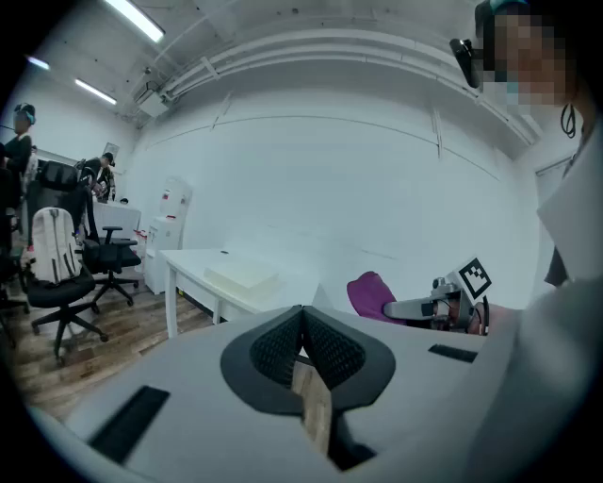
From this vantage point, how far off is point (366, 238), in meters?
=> 1.00 meters
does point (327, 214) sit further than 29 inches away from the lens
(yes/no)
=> Yes
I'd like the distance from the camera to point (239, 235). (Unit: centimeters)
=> 122 centimeters
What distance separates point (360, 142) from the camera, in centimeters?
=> 105 centimeters
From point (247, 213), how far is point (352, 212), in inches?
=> 35 inches
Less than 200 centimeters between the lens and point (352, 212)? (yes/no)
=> Yes
